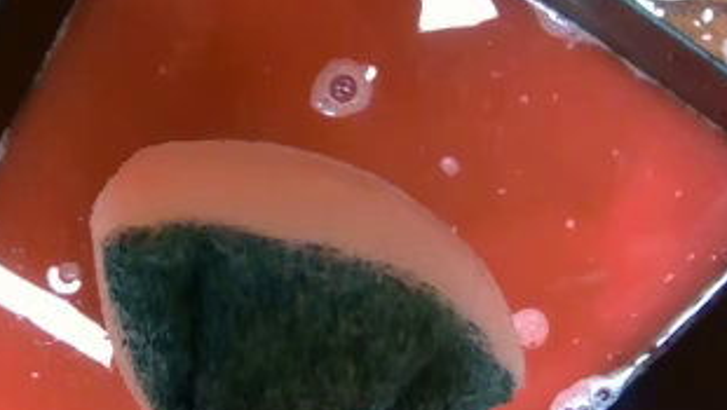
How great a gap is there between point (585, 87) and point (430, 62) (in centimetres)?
3.7

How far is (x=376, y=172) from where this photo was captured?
19.4cm

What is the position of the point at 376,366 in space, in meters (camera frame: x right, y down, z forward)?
(0.001, 0.018, 0.087)

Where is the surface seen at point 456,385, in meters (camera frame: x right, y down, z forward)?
(0.010, 0.021, 0.092)

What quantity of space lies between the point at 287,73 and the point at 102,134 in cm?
5.0

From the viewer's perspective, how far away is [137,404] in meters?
0.217

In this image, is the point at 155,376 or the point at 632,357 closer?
the point at 155,376

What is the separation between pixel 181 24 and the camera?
0.583 ft

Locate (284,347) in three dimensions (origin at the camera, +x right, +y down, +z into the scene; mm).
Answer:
(-9, 16, 84)

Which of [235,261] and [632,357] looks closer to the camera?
[235,261]

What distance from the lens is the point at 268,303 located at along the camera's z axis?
0.275 ft

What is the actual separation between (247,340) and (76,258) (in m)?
0.133

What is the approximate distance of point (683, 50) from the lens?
17.9cm

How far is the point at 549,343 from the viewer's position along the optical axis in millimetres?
214

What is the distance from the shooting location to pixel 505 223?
201 millimetres

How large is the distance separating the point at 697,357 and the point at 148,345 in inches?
6.43

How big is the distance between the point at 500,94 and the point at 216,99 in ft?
0.223

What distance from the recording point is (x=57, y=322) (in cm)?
20.6

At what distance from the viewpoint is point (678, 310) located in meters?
0.213

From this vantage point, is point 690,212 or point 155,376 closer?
point 155,376

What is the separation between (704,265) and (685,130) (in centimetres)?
3.7

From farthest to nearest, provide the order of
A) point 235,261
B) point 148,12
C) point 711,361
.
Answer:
point 711,361
point 148,12
point 235,261

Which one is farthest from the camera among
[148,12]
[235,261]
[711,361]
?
[711,361]
